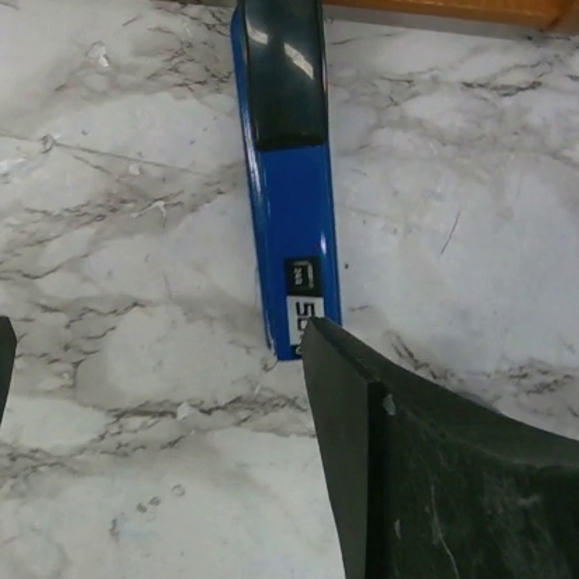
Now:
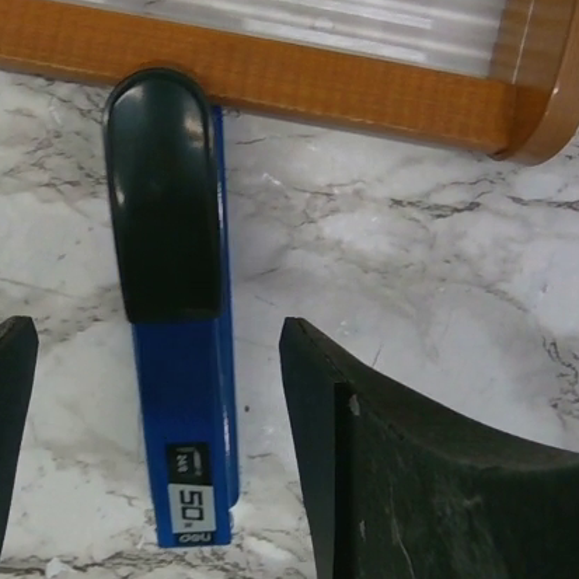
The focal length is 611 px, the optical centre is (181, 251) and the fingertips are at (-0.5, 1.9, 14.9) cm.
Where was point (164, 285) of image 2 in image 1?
[284, 117]
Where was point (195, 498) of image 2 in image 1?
[308, 309]
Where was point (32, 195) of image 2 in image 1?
[169, 94]
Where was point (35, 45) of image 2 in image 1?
out of view
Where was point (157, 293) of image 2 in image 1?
[278, 123]
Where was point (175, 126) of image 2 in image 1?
out of view
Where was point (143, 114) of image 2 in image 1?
out of view
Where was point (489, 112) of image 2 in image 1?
out of view
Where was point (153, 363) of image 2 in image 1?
[273, 186]
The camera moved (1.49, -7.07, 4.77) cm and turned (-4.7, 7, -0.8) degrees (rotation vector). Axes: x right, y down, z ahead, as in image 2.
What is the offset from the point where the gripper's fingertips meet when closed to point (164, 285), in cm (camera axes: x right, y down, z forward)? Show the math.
Same point in image 1: (284, 117)
Lens distortion: small
Without the rotation = (284, 117) rotated by (4.7, -7, 0.8) degrees = (212, 66)
Shift in y = 66 - 285 = -219 px
Pixels from centre = 66 - 251 = -185 px
Depth = (focal length * move down - pixels from centre * move ahead) / shift = (611 * (-7.07) - (-185) * 4.77) / (-219) = (-4319.77 - (-882.45)) / (-219) = -3437.32 / (-219) = 15.7 cm
Right of the camera = (x - centre x) * depth / focal length = (164 - 181) * 15.7 / 611 = -0.4 cm
Down from the camera = (y - centre y) * depth / focal length = (285 - 251) * 15.7 / 611 = 0.9 cm
Offset = (right, down, depth) - fingertips = (-0.4, 0.9, 15.7) - (-0.5, 1.9, 14.9) = (0.1, -1.0, 0.8) cm
Between the fingers? maybe
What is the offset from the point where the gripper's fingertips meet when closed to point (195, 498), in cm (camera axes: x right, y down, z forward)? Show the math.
Same point in image 1: (308, 309)
Lens distortion: small
Without the rotation = (308, 309) rotated by (4.7, -7, 0.8) degrees = (231, 259)
Shift in y = 259 - 498 = -239 px
Pixels from centre = 259 - 251 = 8 px
Depth = (focal length * move down - pixels from centre * move ahead) / shift = (611 * (-7.07) - 8 * 4.77) / (-239) = (-4319.77 - 38.16) / (-239) = -4357.93 / (-239) = 18.2 cm
Right of the camera = (x - centre x) * depth / focal length = (195 - 181) * 18.2 / 611 = 0.4 cm
Down from the camera = (y - centre y) * depth / focal length = (498 - 251) * 18.2 / 611 = 7.4 cm
Offset = (right, down, depth) - fingertips = (0.4, 7.4, 18.2) - (-0.5, 1.9, 14.9) = (0.9, 5.5, 3.3) cm
Between the fingers? no
